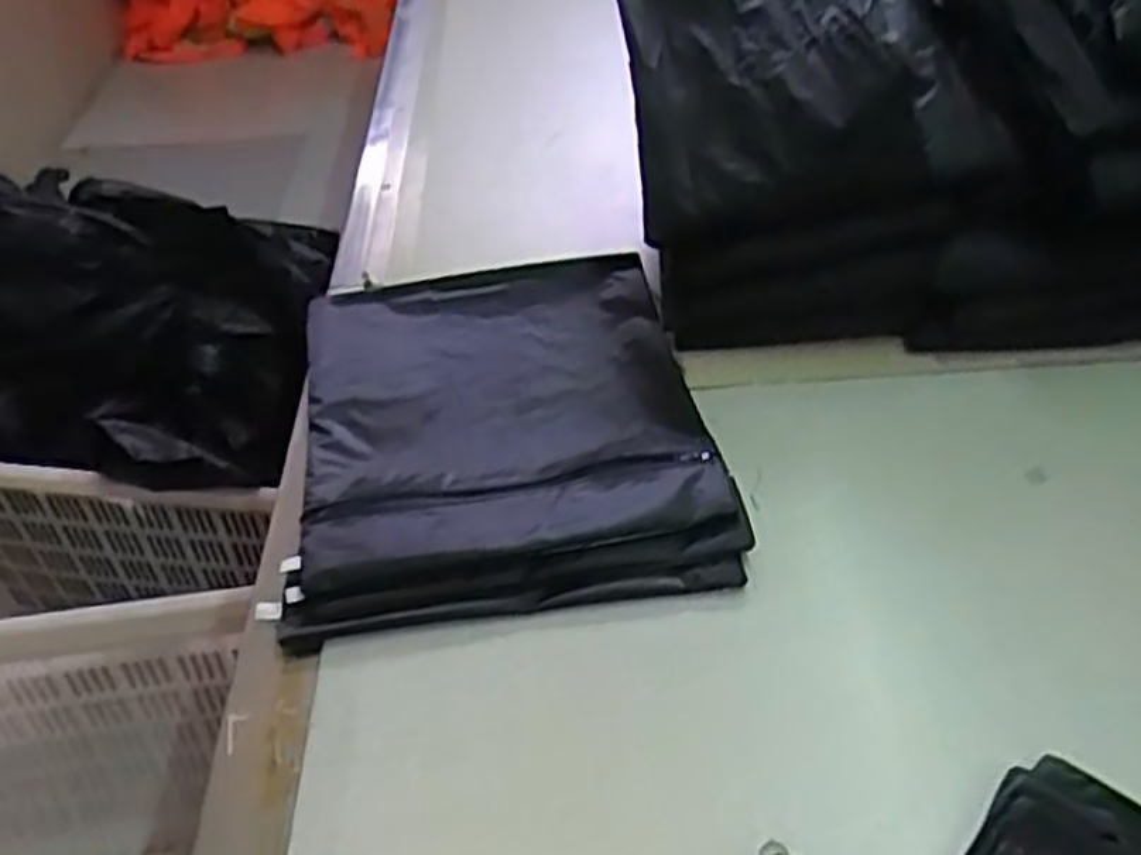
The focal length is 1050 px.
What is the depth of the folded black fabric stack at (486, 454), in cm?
74.2
